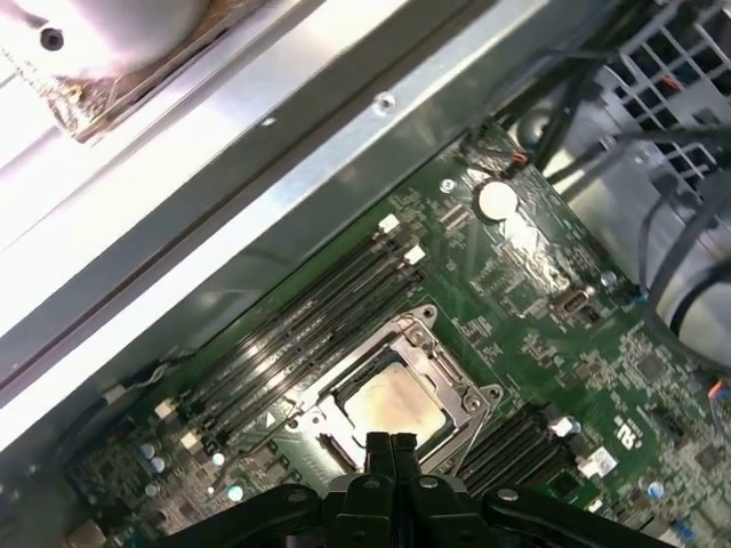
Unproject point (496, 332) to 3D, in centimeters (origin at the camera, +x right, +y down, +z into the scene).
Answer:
(7.2, 2.9, 24.4)

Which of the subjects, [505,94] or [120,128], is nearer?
[505,94]

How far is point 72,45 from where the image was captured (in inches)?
9.35

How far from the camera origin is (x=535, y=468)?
23.7 cm

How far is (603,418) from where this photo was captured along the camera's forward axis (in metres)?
0.243

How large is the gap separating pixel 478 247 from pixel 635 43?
123 millimetres

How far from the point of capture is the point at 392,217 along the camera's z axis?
0.227m

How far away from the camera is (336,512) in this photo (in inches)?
4.24

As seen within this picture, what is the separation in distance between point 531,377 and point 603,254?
77mm

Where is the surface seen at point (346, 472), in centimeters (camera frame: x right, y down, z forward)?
(-0.8, 10.2, 23.9)

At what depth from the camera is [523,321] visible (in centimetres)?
24.4

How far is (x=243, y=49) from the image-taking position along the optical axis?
10.72 inches

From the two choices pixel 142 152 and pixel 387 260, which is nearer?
pixel 387 260

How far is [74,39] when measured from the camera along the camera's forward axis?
9.24 inches

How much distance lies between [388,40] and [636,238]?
223mm

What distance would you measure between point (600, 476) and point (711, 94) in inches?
7.74

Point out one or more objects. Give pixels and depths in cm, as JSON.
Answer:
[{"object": "cpu", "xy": [394, 399], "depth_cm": 23.5}]

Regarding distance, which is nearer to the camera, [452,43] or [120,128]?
[452,43]
